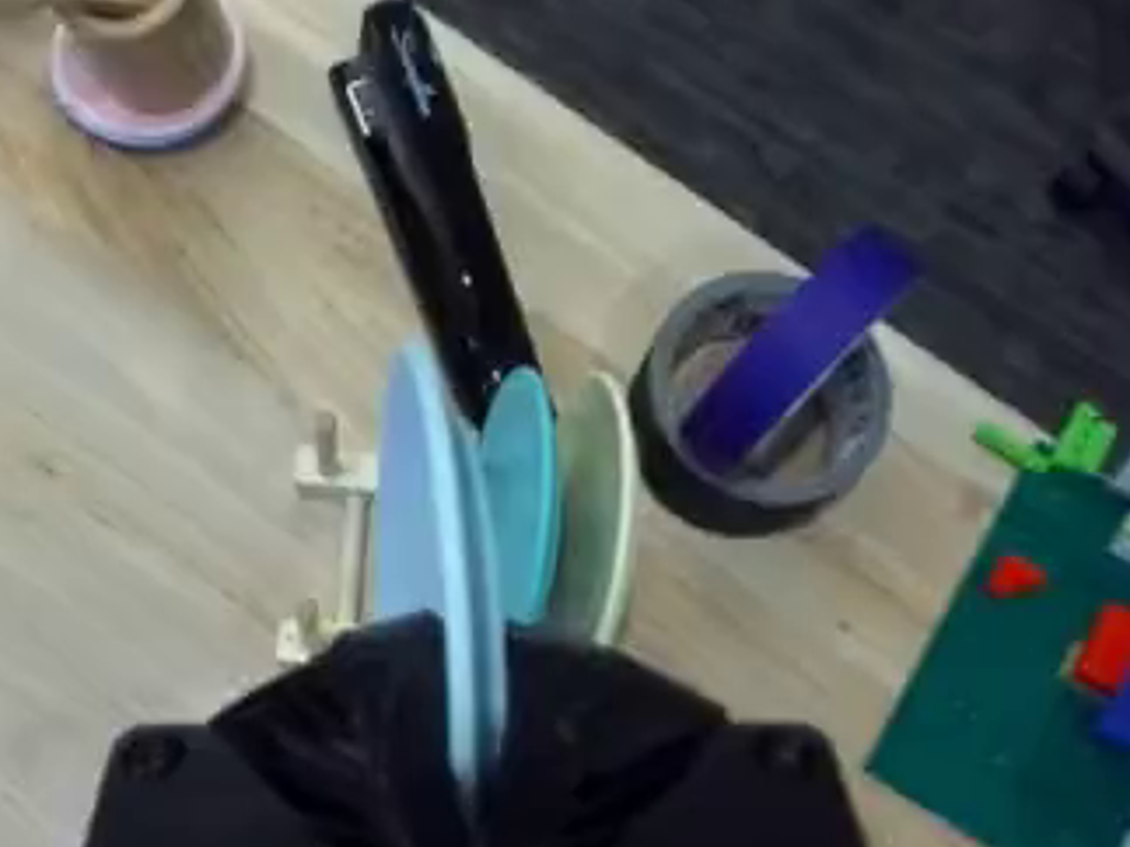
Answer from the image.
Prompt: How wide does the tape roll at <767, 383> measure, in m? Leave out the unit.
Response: 0.027

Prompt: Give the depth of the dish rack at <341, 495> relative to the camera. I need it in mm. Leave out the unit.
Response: 494

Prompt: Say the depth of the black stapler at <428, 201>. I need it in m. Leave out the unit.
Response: 0.481

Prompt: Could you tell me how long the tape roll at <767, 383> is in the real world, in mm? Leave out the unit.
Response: 95

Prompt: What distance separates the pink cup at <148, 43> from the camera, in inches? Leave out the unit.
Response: 19.0

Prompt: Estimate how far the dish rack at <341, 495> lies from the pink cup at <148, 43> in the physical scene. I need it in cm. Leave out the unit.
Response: 18.5

